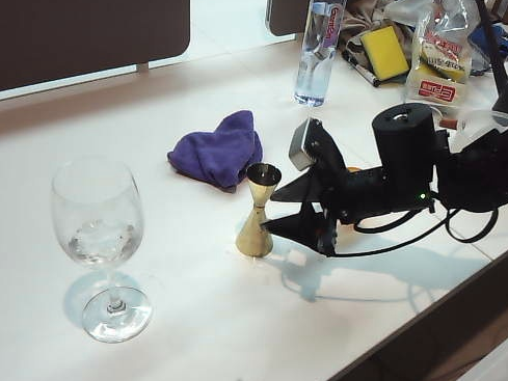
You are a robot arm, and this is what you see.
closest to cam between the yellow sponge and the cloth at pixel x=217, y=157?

the cloth

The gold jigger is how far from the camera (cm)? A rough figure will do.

63 cm

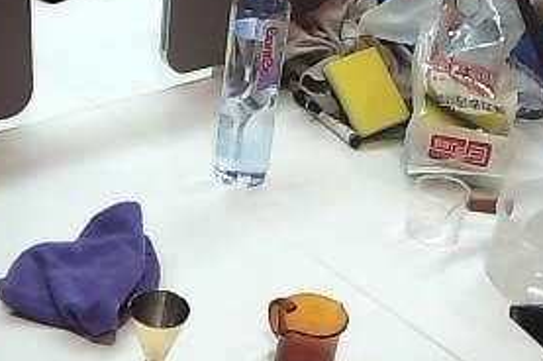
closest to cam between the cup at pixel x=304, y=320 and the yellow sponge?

the cup

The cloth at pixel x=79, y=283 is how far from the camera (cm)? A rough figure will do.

79 cm

